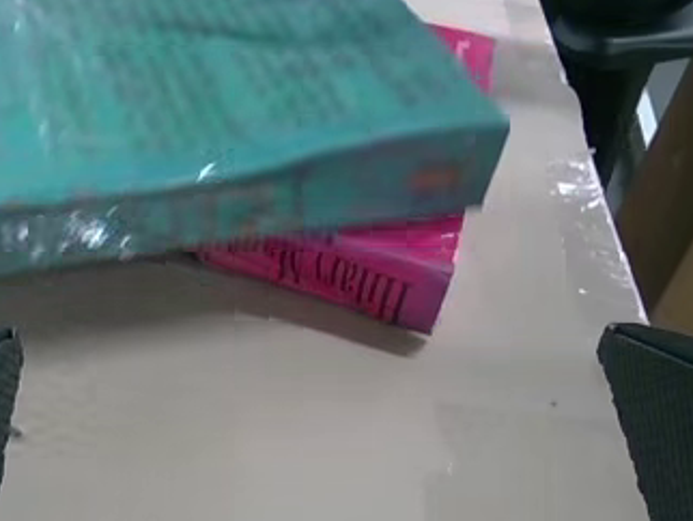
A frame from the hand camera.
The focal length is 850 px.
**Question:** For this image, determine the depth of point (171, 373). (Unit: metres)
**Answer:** 0.215

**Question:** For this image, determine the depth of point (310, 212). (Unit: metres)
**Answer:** 0.220

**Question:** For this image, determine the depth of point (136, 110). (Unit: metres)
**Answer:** 0.222

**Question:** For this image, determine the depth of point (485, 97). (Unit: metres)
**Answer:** 0.236

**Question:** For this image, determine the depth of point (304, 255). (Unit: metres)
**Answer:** 0.245

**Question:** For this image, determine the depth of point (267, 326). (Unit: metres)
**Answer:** 0.235

